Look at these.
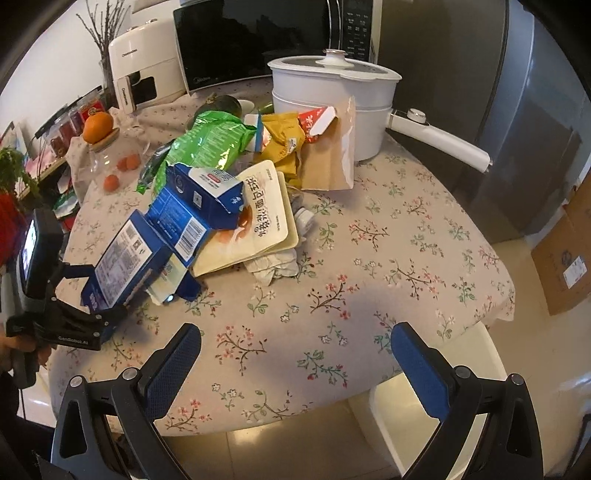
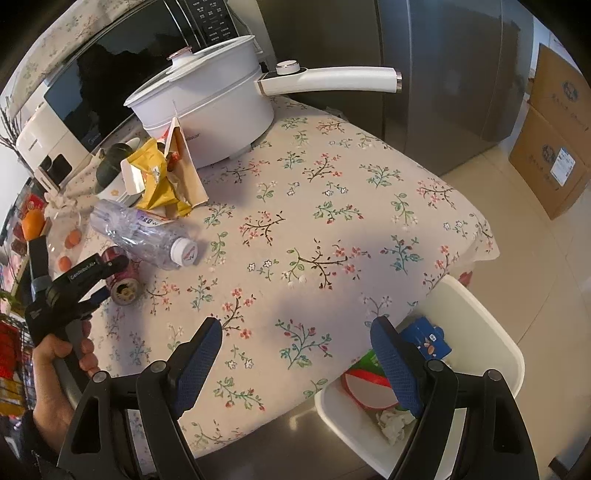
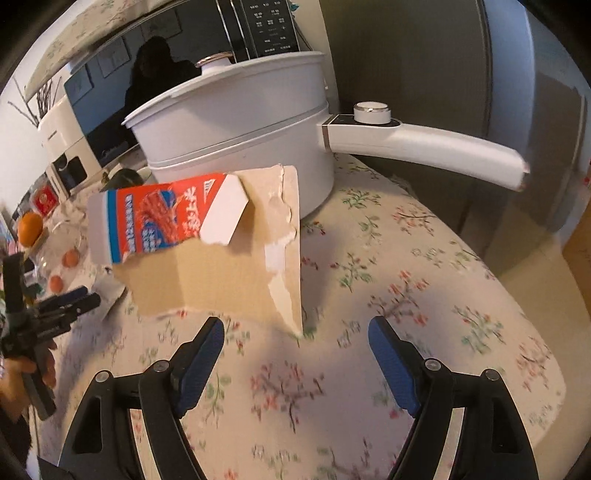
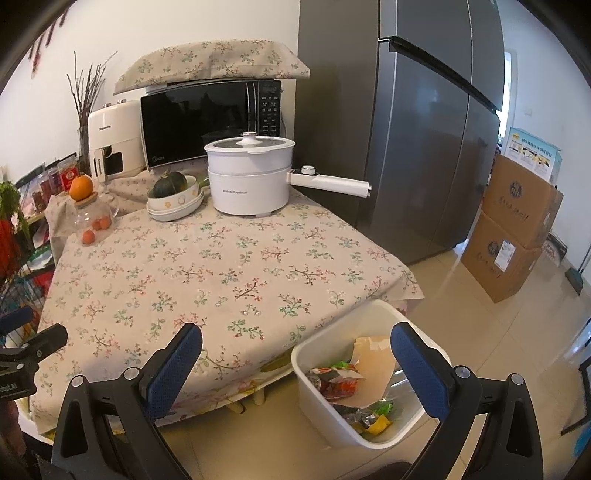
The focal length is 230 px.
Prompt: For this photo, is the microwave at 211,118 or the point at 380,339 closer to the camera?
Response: I'd say the point at 380,339.

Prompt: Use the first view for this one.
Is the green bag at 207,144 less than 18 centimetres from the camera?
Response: no

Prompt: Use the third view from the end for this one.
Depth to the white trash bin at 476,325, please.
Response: Estimated at 22.3 centimetres.

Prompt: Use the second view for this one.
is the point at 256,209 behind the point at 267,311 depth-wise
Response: yes

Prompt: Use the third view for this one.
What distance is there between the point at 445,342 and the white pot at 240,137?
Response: Roughly 22.3 centimetres in a straight line.

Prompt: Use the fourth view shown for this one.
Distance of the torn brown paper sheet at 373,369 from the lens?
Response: 39.2 centimetres from the camera.

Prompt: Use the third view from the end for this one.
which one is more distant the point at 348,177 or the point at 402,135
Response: I think the point at 402,135.

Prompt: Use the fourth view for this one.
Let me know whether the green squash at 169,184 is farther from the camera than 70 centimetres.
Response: no

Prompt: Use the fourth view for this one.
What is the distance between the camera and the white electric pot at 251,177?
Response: 48.6 centimetres.

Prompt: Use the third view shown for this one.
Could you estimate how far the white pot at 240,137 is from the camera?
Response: Maybe 15.3 centimetres.

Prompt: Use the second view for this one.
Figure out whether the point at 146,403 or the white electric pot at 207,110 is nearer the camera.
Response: Looks like the point at 146,403.

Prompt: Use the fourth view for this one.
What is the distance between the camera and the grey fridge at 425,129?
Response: Around 50.7 centimetres.

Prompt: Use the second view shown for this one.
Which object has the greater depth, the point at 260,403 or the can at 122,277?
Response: It would be the can at 122,277.

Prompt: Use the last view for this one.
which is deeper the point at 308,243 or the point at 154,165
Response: Farther: the point at 154,165

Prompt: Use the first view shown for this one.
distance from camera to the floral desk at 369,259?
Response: Depth: 27.3 centimetres.

